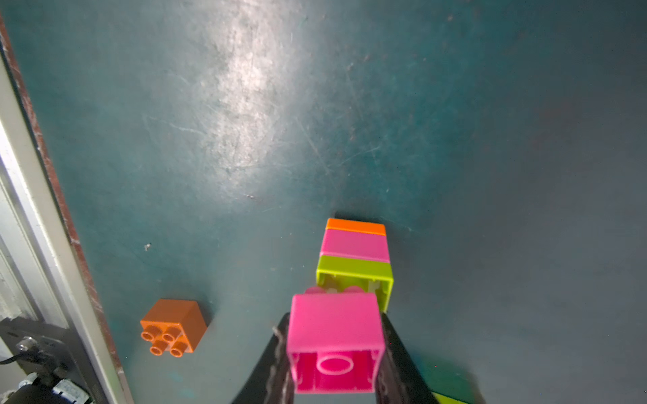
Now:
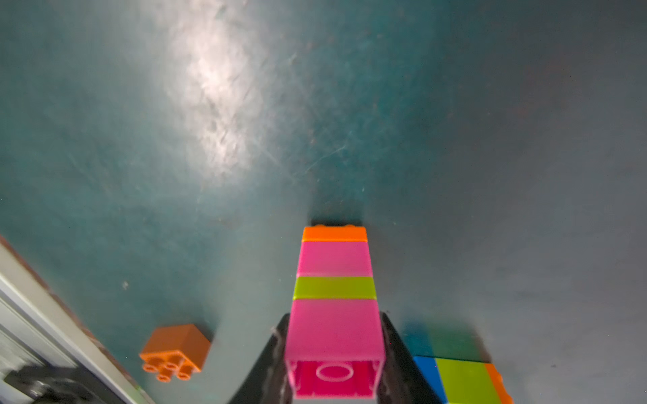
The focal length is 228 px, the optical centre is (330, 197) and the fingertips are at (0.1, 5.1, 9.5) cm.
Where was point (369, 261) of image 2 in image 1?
[387, 252]
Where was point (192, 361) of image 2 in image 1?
[188, 338]
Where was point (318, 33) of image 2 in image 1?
[376, 49]
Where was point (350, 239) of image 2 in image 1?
[370, 232]
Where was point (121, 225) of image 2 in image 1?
[164, 186]
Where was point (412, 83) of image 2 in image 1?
[445, 102]
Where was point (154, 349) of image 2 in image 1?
[155, 318]
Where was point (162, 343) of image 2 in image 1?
[164, 313]
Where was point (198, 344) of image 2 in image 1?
[197, 323]
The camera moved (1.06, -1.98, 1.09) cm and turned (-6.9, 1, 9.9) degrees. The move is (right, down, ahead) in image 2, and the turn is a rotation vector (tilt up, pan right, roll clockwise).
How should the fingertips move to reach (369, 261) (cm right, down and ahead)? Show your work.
Same point in image 1: (387, 252)
Lens distortion: small
Corrected for the turn = (387, 252) rotated by (6.9, -1, -9.9) degrees = (388, 214)
Disparity in y = 214 - 261 = -47 px
Pixels from centre = 214 - 197 = 17 px
Depth = (focal length * move down - pixels from centre * move ahead) / disparity = (228 * (-1.98) - 17 * 1.09) / (-47) = (-451.44 - 18.53) / (-47) = -469.97 / (-47) = 10.0 cm
Right of the camera = (x - centre x) * depth / focal length = (369 - 330) * 10.0 / 228 = 1.7 cm
Down from the camera = (y - centre y) * depth / focal length = (261 - 197) * 10.0 / 228 = 2.8 cm
Offset = (right, down, depth) - fingertips = (1.7, 2.8, 10.0) - (0.1, 5.1, 9.5) = (1.6, -2.3, 0.5) cm
Between the fingers? no
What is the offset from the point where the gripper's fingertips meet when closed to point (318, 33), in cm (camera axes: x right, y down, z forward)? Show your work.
Same point in image 1: (376, 49)
Lens distortion: small
Corrected for the turn = (376, 49) rotated by (6.9, -1, -9.9) degrees = (345, 1)
Disparity in y = 1 - 33 = -32 px
Pixels from centre = 1 - 197 = -196 px
Depth = (focal length * move down - pixels from centre * move ahead) / disparity = (228 * (-1.98) - (-196) * 1.09) / (-32) = (-451.44 - (-213.64)) / (-32) = -237.8 / (-32) = 7.4 cm
Right of the camera ~ -0.4 cm
Down from the camera ~ -5.0 cm
Offset = (right, down, depth) - fingertips = (-0.4, -5.0, 7.4) - (0.1, 5.1, 9.5) = (-0.5, -10.1, -2.1) cm
Between the fingers? no
